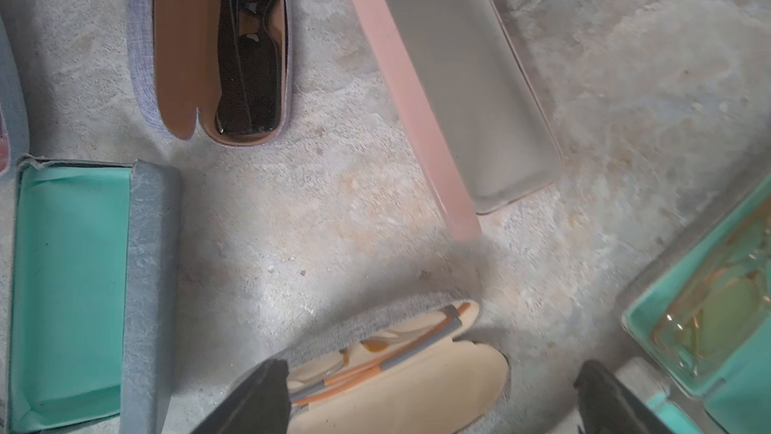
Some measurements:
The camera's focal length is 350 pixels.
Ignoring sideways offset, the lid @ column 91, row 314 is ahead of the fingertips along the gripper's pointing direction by 11 centimeters.
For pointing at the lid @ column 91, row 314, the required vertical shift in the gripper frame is down.
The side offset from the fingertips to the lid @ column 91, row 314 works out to 23 centimeters left.
